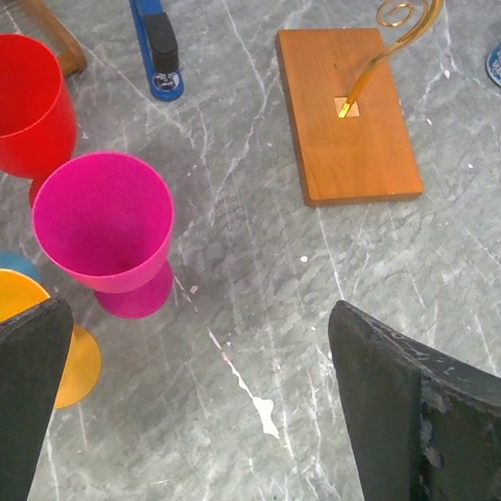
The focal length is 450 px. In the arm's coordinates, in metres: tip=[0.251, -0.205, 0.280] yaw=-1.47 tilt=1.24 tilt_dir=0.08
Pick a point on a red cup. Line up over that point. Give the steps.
Red cup: pixel (4, 103)
Where the gripper would land: (187, 377)
Offset right in the picture ≈ -0.150 m
Offset up in the picture ≈ 0.192 m
Picture right, in the arm's axes = (cos(yaw), sin(yaw)) = (cos(-1.47), sin(-1.47)) = (0.101, -0.995)
Picture up, in the arm's axes = (-sin(yaw), cos(yaw)) = (0.995, 0.101)
Move = offset right · picture right + offset up · picture up = -0.150 · (0.101, -0.995) + 0.192 · (0.995, 0.101) = (0.176, 0.169) m
Goal = tip + move = (0.251, -0.205) + (0.176, 0.169) = (0.427, -0.036) m
Distance to move = √(0.176² + 0.169²) = 0.244 m
Lined up already (within 0.02 m)? 0.244 ≥ 0.02, so no
